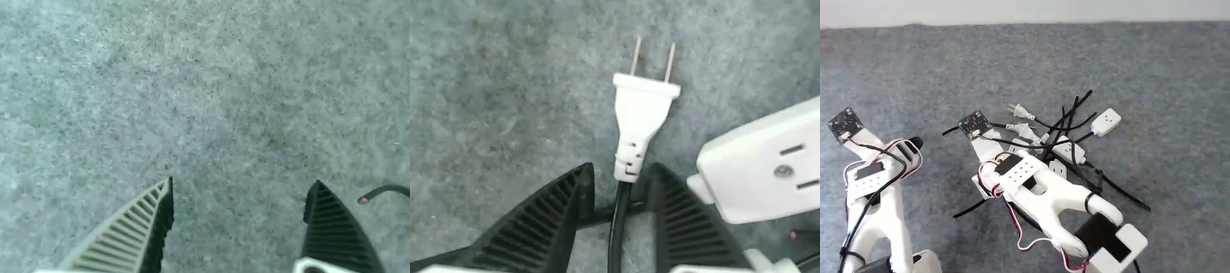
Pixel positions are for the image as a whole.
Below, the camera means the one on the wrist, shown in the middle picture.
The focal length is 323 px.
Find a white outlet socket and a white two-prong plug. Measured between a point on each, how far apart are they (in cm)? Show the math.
White outlet socket: pixel (777, 162), depth ≈ 10.3 cm
White two-prong plug: pixel (640, 104), depth ≈ 11.5 cm
Gap in the image plane ≈ 4.6 cm
Depth gap = 11.5 − 10.3 = 1.2 cm
Total distance = √(gap in the image plane² + depth gap²) = √(4.6² + 1.2²) = 4.8 cm
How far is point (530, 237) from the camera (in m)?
0.090
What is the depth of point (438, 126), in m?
0.131
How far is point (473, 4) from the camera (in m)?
0.126
